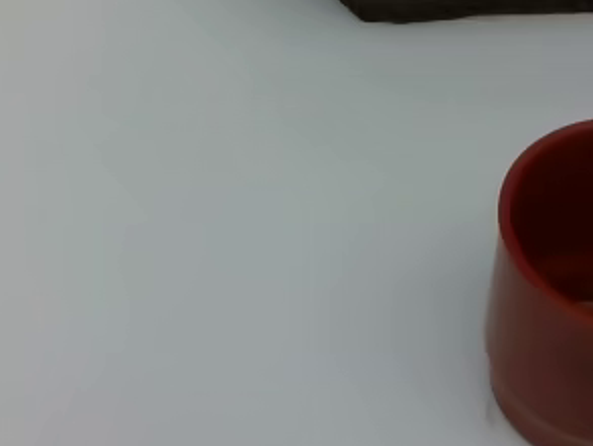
- How far does the spot at pixel x=197, y=442 lie from the point of view of this shot? Use centimetres. No need to be exact.
- 42 centimetres
- Distance of the spot at pixel x=21, y=211 from the lens? Use centimetres. No need to be exact.
- 48 centimetres
- Quick check: how far is the spot at pixel x=276, y=240 from the spot at pixel x=268, y=388? Use centimetres. No need to be exact.
- 7 centimetres
- Find the depth of the spot at pixel x=268, y=388. Use centimetres. No need to be exact.
- 44 centimetres
- Can you tell me which is farther away, the spot at pixel x=276, y=240 or the spot at pixel x=533, y=3?
- the spot at pixel x=533, y=3
- Along the viewing direction, how far away is the spot at pixel x=124, y=138? Use centimetres. No need to be exact.
- 51 centimetres
- Length of the straight line joining the spot at pixel x=533, y=3 and the spot at pixel x=124, y=138? Use centimetres. No need to be exact.
- 20 centimetres
